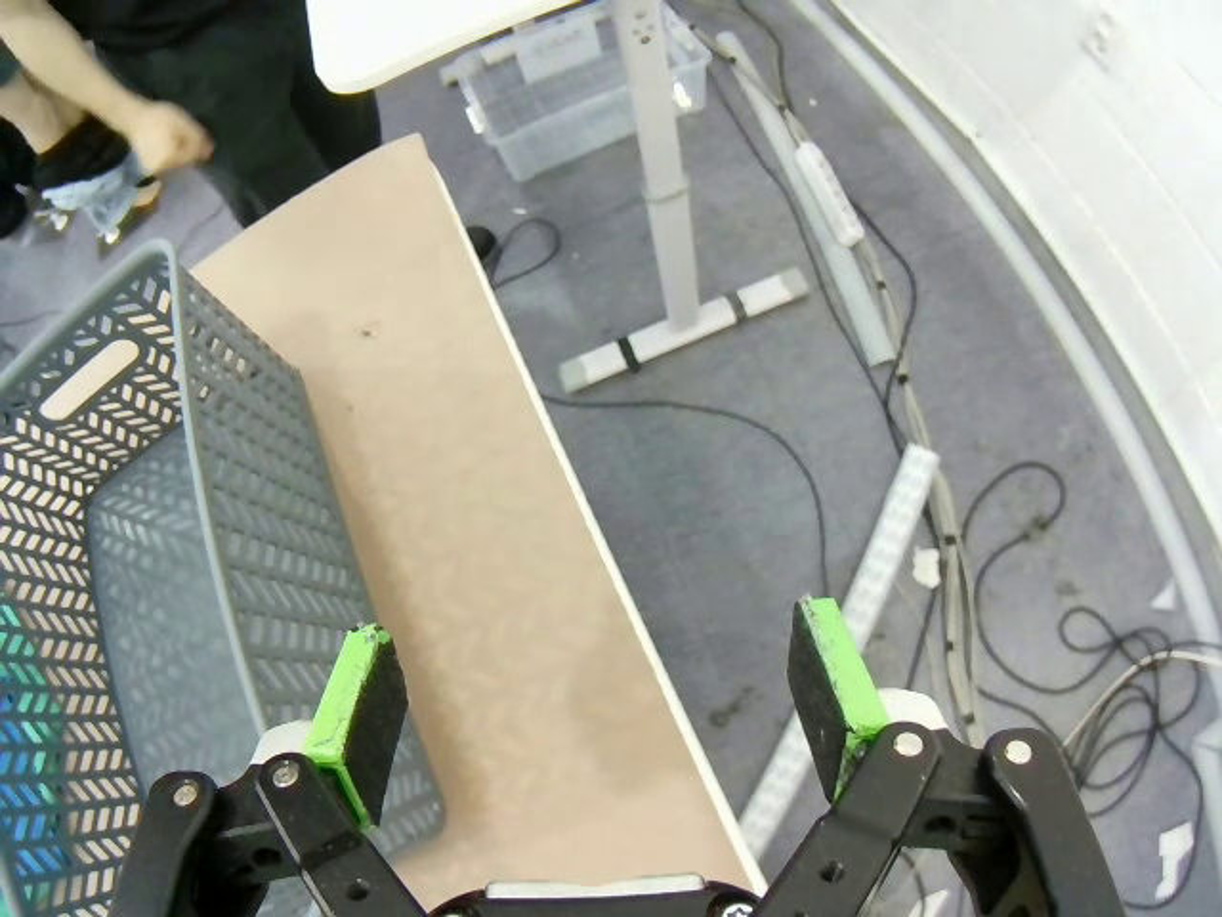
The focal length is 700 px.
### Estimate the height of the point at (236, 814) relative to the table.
about 0.228 m

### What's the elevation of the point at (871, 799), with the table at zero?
about 0.219 m

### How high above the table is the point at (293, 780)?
about 0.226 m

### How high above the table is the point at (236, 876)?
about 0.226 m

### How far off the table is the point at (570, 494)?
about 0.000 m

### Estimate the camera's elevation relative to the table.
about 0.311 m

